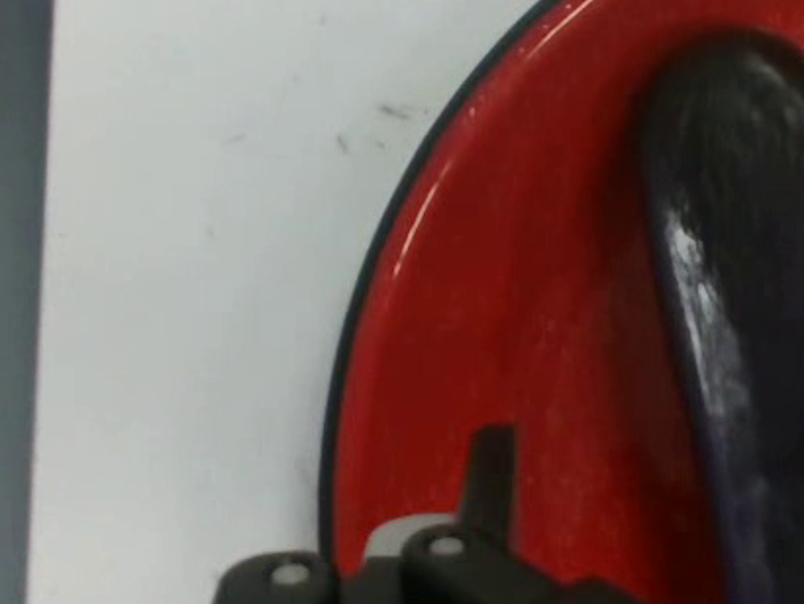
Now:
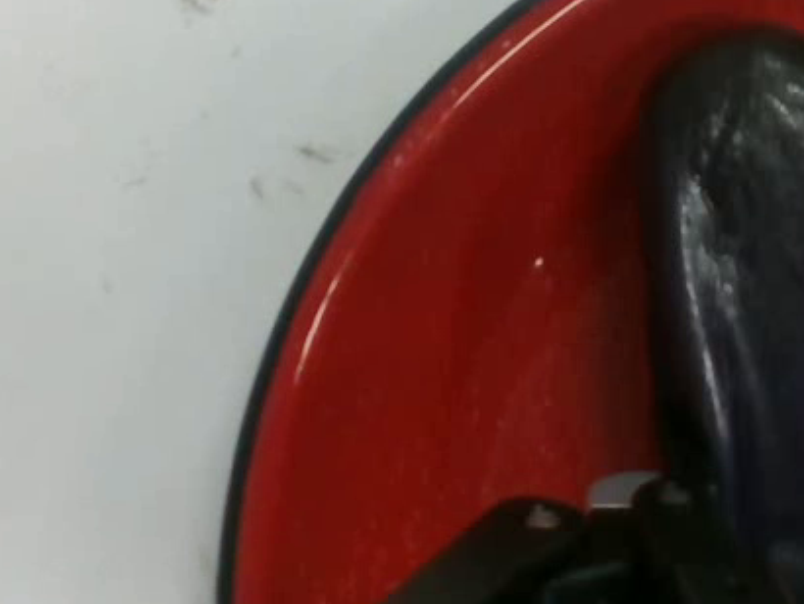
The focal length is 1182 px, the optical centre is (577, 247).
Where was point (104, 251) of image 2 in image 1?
[208, 202]
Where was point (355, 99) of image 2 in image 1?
[429, 61]
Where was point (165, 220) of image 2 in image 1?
[261, 173]
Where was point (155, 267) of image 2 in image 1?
[253, 215]
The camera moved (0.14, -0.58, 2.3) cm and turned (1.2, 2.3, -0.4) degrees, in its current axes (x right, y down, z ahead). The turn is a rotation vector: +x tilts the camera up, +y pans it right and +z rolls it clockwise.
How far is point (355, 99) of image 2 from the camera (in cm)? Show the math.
Same point in image 1: (429, 61)
Lens distortion: small
With the camera's turn undone = (429, 61) rotated by (-1.2, -2.3, 0.4) degrees = (382, 84)
Parallax in x = 382 - 355 = 27 px
Pixels from centre = 382 - 577 = -195 px
Depth = (focal length × move right - pixels from centre × move ahead) / parallax = (1182 × 0.14 - (-195) × 2.3) / 27 = (165.48 - (-448.5)) / 27 = 613.98 / 27 = 22.7 cm
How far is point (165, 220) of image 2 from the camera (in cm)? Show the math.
Same point in image 1: (261, 173)
Lens distortion: small
With the camera's turn undone = (261, 173) rotated by (-1.2, -2.3, 0.4) degrees = (210, 195)
Parallax in x = 210 - 165 = 45 px
Pixels from centre = 210 - 577 = -367 px
Depth = (focal length × move right - pixels from centre × move ahead) / parallax = (1182 × 0.14 - (-367) × 2.3) / 45 = (165.48 - (-844.1)) / 45 = 1009.58 / 45 = 22.4 cm
